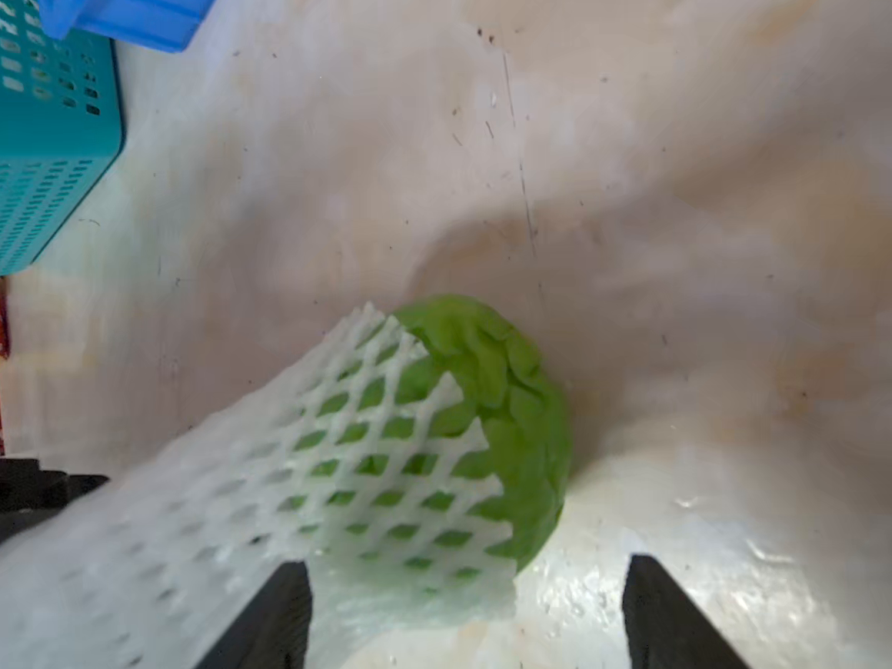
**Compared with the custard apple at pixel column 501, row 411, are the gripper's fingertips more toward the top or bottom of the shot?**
The gripper's fingertips are closer to the bottom edge than the custard apple at pixel column 501, row 411.

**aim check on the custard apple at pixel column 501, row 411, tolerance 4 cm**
Yes.

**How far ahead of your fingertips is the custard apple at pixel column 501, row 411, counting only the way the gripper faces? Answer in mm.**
Roughly 36 mm ahead of the tips.

